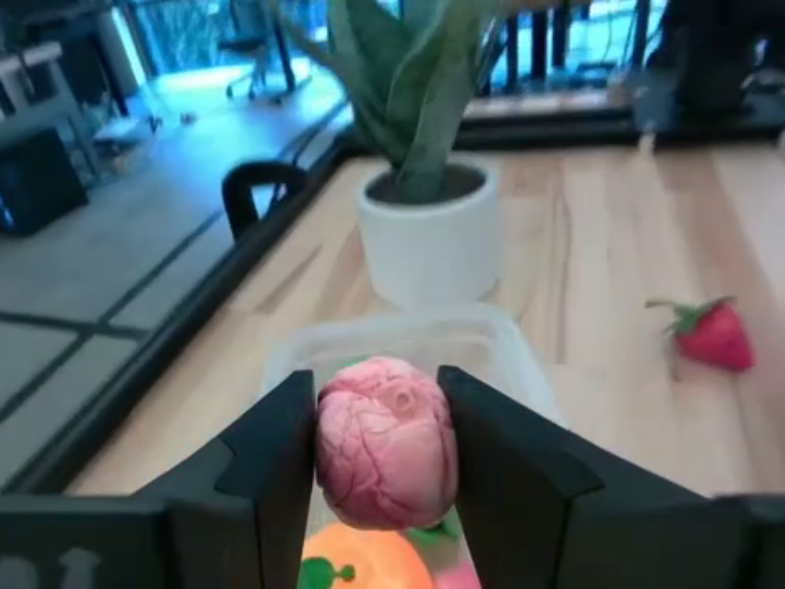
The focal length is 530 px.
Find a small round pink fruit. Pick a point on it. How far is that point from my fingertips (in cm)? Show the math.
Where the fingertips would meet: at (373, 392), depth ≈ 11.0 cm
Small round pink fruit: at (386, 440), depth ≈ 8.5 cm
Forward = object depth - fingertip depth = 8.5 - 11.0 = -2.5 cm
Right of the fingertips ≈ 0.0 cm
Down from the fingertips ≈ 0.4 cm
Distance = √(forward² + right² + down²) = √((-2.5)² + 0.0² + 0.4²) = 2.5 cm
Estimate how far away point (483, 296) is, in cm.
36.0
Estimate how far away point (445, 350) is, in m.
0.272
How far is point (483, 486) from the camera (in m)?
0.082
